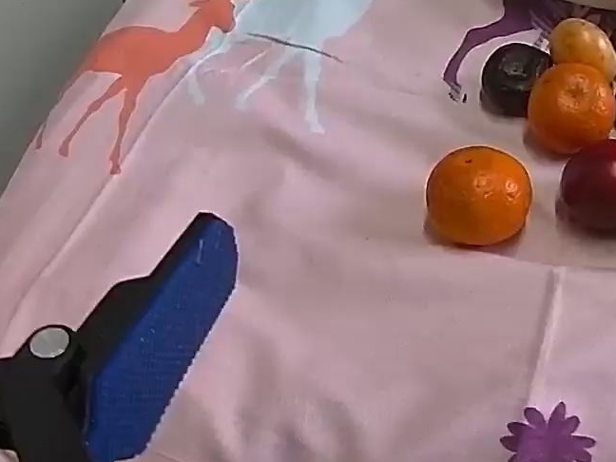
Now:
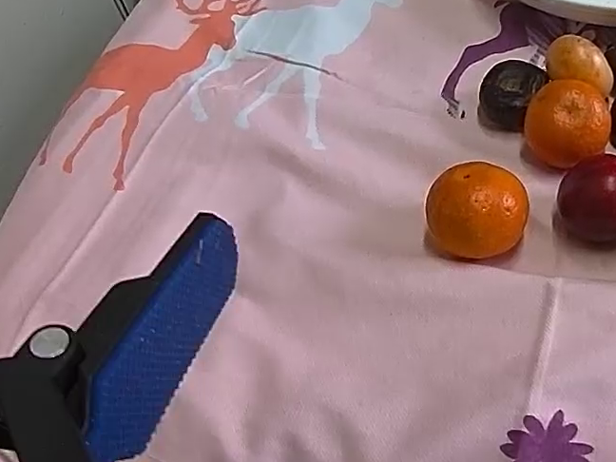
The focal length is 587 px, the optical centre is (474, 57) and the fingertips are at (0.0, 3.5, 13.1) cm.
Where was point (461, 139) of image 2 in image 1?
[463, 123]
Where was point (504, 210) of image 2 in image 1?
[506, 195]
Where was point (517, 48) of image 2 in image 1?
[521, 31]
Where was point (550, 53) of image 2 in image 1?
[554, 37]
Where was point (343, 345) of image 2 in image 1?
[341, 333]
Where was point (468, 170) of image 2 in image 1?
[470, 154]
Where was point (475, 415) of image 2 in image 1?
[475, 406]
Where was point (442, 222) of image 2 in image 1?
[443, 207]
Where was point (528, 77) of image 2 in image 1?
[531, 61]
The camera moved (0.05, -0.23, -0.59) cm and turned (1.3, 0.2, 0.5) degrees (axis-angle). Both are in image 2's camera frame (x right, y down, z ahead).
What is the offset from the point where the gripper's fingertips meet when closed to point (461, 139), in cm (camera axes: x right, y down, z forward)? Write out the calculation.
Match in image 1: (463, 123)
Lens distortion: small
Corrected for the turn = (463, 123) rotated by (-1.3, -0.2, -0.5) degrees = (462, 137)
Disparity in y = 137 - 139 = -2 px, too small to triangulate
Depth ≈ 32.6 cm
Right of the camera = (x - centre x) * depth / focal length = (461 - 474) * 32.6 / 587 = -0.7 cm
Down from the camera = (y - centre y) * depth / focal length = (139 - 57) * 32.6 / 587 = 4.6 cm
Offset = (right, down, depth) - fingertips = (-0.7, 4.6, 32.6) - (0.0, 3.5, 13.1) = (-0.7, 1.1, 19.5) cm
Between the fingers? no
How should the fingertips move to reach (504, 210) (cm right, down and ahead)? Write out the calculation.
Match in image 1: (506, 195)
Lens distortion: small
Corrected for the turn = (506, 195) rotated by (-1.3, -0.2, -0.5) degrees = (505, 209)
Disparity in x = 505 - 504 = 1 px, too small to triangulate
Depth ≈ 24.9 cm
Right of the camera ≈ 1.3 cm
Down from the camera ≈ 6.7 cm
Offset = (right, down, depth) - fingertips = (1.3, 6.7, 24.9) - (0.0, 3.5, 13.1) = (1.3, 3.2, 11.8) cm
Between the fingers? no
